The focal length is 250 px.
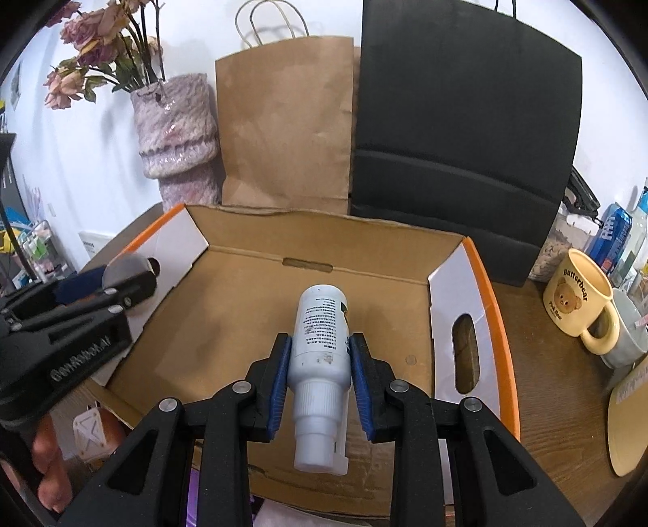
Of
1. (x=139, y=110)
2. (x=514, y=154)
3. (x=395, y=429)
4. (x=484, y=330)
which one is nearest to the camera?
(x=395, y=429)

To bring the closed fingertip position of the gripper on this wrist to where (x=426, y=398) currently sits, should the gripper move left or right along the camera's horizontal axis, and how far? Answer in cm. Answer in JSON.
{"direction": "right", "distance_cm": 3.3}

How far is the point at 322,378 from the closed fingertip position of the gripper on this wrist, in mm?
39

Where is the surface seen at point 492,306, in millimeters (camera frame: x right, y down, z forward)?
(121, 22, 144)

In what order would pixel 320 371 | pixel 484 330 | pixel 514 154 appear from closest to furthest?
1. pixel 320 371
2. pixel 484 330
3. pixel 514 154

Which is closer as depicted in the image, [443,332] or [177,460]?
[177,460]

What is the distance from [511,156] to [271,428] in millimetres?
288

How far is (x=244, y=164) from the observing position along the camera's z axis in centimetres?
31.9

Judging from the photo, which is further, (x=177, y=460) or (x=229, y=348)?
(x=229, y=348)

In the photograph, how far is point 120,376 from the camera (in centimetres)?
16.2

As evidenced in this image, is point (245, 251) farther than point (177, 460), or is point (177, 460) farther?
point (245, 251)

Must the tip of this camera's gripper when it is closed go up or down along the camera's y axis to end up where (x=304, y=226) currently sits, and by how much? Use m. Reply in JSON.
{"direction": "up", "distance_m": 0.086}

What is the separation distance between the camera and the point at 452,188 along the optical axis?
22.0 centimetres

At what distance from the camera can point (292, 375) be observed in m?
0.093

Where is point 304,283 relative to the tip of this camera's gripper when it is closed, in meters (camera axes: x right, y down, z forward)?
(-0.017, -0.028, 0.130)

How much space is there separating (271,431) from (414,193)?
24.5 cm

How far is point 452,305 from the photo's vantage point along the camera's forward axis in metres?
0.192

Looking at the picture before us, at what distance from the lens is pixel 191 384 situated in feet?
0.554

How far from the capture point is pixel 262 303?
238 millimetres

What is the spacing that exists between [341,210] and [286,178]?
8.1 cm

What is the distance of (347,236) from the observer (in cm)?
24.4

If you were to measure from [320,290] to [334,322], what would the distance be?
2.4 centimetres

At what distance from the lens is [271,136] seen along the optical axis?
0.275 m

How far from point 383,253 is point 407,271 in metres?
0.034

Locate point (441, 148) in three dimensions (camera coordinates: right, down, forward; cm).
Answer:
(11.8, -12.3, 19.9)

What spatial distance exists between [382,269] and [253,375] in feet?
0.666

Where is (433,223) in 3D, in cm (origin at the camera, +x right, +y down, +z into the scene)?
(12.5, -5.6, 25.0)
